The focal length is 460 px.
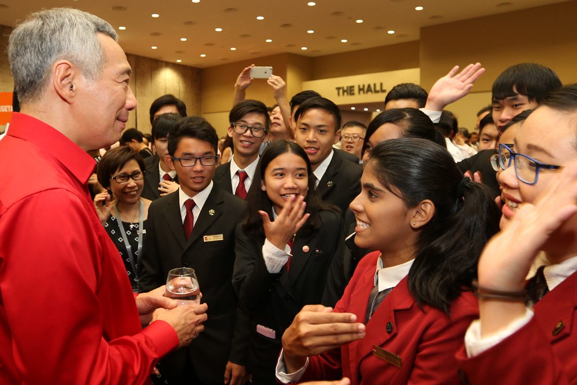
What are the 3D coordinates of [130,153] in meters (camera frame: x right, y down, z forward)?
(-1.10, -0.27, 3.19)

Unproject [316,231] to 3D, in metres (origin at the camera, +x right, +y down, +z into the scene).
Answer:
(0.14, 0.20, 2.43)

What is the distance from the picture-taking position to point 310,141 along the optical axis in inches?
136

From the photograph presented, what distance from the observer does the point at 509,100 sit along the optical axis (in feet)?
10.4

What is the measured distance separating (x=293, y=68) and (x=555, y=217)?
51.8 ft

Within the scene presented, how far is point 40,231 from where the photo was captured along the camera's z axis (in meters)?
1.10

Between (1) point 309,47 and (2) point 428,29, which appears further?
(1) point 309,47

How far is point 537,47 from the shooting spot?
11.3 metres

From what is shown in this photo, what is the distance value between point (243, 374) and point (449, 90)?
2.25 meters

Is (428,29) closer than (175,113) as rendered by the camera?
No

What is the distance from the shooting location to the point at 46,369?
109 centimetres

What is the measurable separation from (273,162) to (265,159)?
7 centimetres

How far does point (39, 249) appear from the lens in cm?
109

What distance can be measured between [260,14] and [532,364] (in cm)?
1174

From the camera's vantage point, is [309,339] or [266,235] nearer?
[309,339]

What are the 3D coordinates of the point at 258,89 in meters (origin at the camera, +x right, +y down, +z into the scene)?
(-1.12, -3.72, 16.58)

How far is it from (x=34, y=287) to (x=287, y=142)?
1.68 meters

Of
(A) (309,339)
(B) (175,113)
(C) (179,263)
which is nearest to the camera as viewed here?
(A) (309,339)

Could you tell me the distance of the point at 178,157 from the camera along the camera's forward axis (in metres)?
2.88

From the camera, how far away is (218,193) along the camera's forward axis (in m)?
2.76

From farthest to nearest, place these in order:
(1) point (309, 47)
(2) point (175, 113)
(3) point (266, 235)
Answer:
(1) point (309, 47) → (2) point (175, 113) → (3) point (266, 235)

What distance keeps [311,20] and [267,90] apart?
14.6 feet

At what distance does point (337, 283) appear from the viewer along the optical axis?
2186 millimetres
